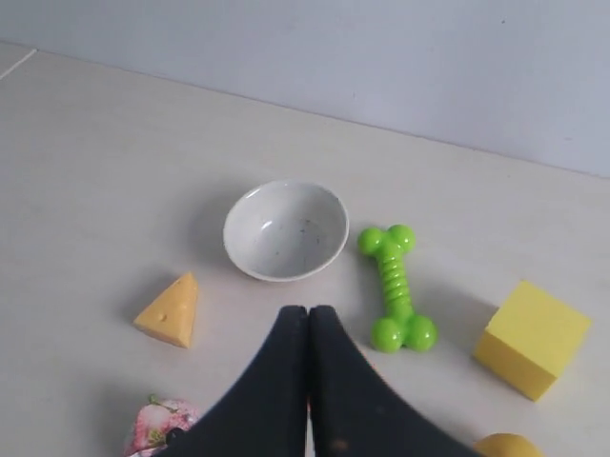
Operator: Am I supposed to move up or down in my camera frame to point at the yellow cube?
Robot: down
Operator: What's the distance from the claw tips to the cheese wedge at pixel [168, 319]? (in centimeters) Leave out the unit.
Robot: 35.3
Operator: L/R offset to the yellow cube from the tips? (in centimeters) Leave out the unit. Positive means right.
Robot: 17.7
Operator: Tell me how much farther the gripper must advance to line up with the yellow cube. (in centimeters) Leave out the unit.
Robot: 20.9
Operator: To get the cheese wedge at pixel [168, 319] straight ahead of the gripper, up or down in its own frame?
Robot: down
